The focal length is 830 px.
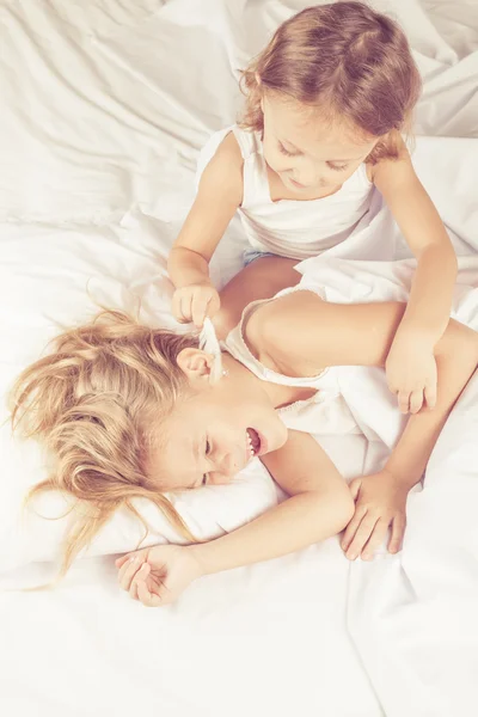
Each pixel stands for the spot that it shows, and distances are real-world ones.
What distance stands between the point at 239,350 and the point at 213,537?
27 cm

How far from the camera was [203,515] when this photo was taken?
108 cm

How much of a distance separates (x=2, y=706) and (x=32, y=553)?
0.61 ft

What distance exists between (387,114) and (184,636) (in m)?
0.68

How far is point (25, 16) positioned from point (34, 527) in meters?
1.20

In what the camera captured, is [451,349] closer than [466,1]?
Yes

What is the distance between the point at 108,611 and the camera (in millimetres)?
1010

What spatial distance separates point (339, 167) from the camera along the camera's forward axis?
1053 millimetres

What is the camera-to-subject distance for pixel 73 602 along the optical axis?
1.01 metres

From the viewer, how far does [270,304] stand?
45.8 inches

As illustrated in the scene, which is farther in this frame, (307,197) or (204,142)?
(204,142)

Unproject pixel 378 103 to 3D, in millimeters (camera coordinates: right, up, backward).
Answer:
(168, 308, -999)

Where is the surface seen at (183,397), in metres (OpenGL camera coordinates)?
(-0.07, -0.05, -1.09)

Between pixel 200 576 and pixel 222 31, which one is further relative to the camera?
pixel 222 31

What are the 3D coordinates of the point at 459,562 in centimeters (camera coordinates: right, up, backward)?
(26, -24, -98)

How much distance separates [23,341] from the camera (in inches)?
46.3

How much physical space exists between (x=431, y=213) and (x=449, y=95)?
1.69 feet

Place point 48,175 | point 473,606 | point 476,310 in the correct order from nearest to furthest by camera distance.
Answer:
point 473,606
point 476,310
point 48,175

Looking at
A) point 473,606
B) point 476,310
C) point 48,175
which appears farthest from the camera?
point 48,175

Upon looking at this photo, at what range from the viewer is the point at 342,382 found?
3.83ft

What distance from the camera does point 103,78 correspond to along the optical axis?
168 cm

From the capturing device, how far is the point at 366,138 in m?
1.03

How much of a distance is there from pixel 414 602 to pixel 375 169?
0.63 metres
